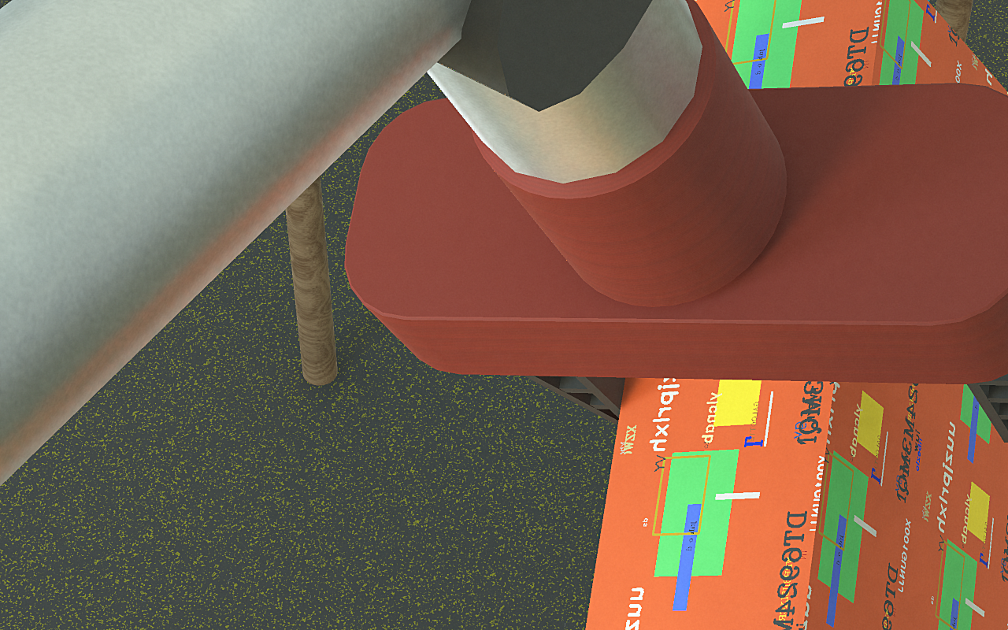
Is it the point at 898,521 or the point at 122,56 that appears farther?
the point at 898,521

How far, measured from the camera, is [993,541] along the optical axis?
639mm

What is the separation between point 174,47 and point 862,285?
0.664 feet

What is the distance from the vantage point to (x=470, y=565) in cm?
186.3

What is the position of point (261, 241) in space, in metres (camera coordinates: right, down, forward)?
(-0.203, -0.062, 2.080)

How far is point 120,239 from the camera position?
29.7 cm

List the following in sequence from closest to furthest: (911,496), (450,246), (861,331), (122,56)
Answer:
(122,56) → (861,331) → (450,246) → (911,496)

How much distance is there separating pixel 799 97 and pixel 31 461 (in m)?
1.498

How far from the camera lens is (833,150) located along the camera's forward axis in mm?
495

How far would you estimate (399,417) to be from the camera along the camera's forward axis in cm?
195.6

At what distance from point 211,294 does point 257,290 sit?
38mm

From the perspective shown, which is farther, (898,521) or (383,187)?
(898,521)

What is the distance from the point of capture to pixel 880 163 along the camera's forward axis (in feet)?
1.608

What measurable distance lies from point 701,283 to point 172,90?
19.3 cm

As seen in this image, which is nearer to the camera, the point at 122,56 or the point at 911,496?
the point at 122,56

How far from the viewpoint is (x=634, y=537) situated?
58.7 centimetres

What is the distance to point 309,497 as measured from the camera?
1.905 metres

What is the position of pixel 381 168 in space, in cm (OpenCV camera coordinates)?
(-2.6, -3.1, 53.4)

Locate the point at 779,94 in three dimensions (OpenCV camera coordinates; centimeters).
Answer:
(5.6, -4.5, 50.5)

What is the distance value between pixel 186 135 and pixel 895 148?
0.215 metres

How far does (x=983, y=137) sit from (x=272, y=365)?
1.535m

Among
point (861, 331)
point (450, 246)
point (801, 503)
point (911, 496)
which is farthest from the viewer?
point (911, 496)

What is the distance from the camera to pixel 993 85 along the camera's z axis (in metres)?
0.662
